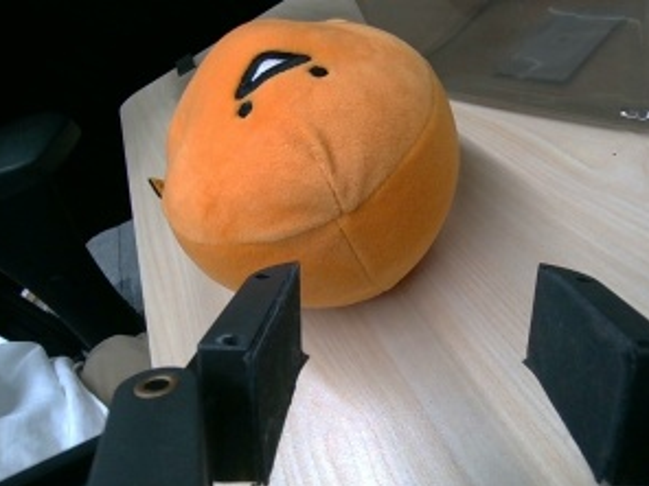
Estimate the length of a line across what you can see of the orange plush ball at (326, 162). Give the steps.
Physical size ≈ 10.6 cm
Opposite edges: (172, 123), (453, 195)
Apparent size = √((453 - 172)² + (195 - 123)²) = 290 px
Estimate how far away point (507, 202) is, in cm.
22.2
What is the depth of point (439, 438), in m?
0.16
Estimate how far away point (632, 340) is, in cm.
7.0
